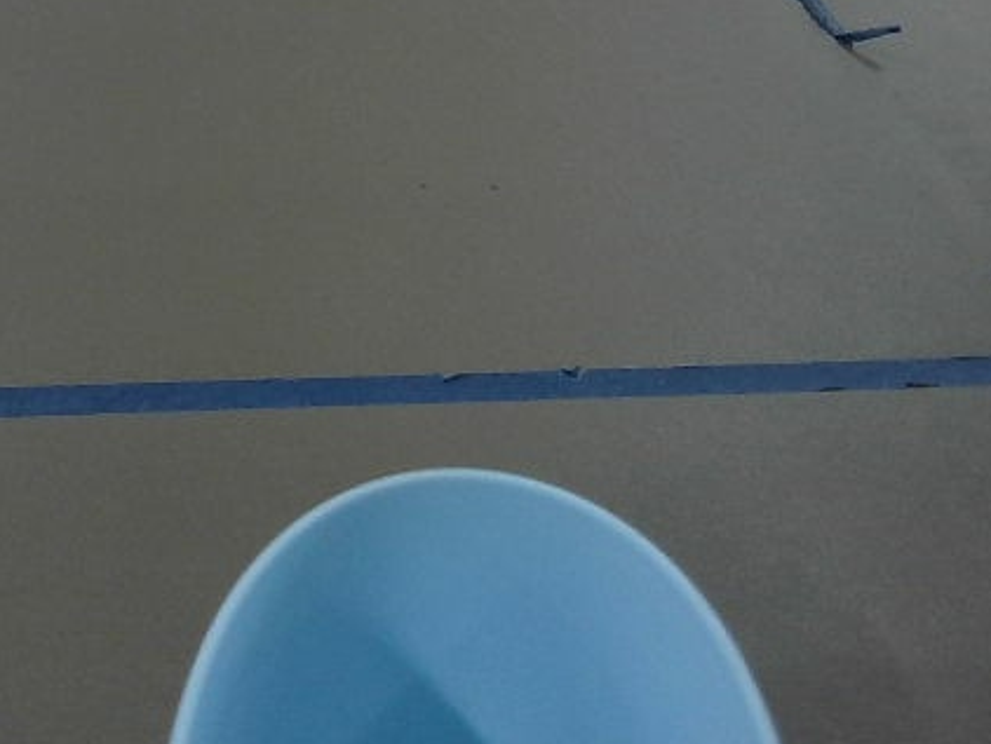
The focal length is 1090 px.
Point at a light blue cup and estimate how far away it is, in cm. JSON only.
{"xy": [459, 667], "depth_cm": 17.9}
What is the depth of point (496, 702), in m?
0.180
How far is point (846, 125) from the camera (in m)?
0.364
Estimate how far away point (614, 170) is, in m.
0.341
